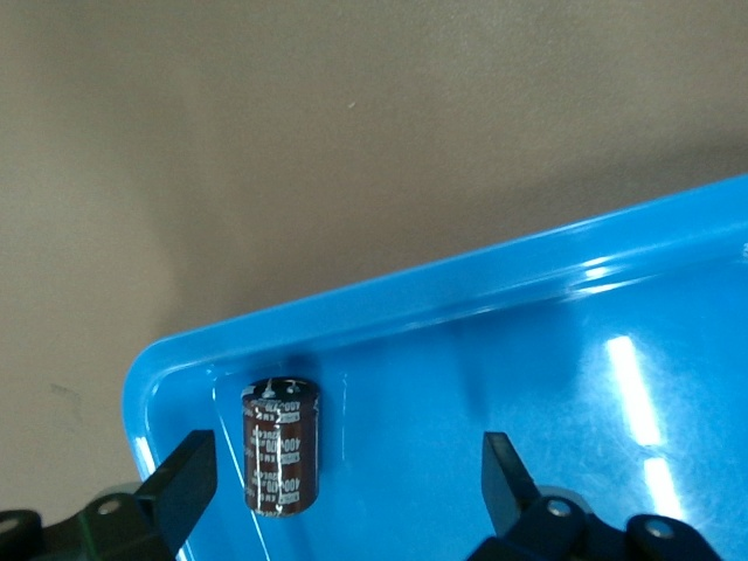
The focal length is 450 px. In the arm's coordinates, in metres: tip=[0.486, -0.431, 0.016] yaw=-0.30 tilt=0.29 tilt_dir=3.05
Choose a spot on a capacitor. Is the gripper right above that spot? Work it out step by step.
Capacitor: pixel (281, 444)
Spot straight below the gripper: (368, 428)
Gap right in the picture ≈ -0.024 m
Gap up in the picture ≈ 0.004 m
Picture right, in the arm's axes = (cos(yaw), sin(yaw)) = (cos(-0.30), sin(-0.30)) = (0.955, -0.296)
Picture up, in the arm's axes = (-sin(yaw), cos(yaw)) = (0.296, 0.955)
Move = gap right * picture right + gap up * picture up = -0.024 * (0.955, -0.296) + 0.004 * (0.296, 0.955) = (-0.022, 0.011) m
New position = tip + move = (0.486, -0.431) + (-0.022, 0.011) = (0.464, -0.420) m
Length of the move = sqrt((-0.022)^2 + 0.011^2) = 0.025 m
Lined up (within 0.02 m)? 0.025 >= 0.02, so no
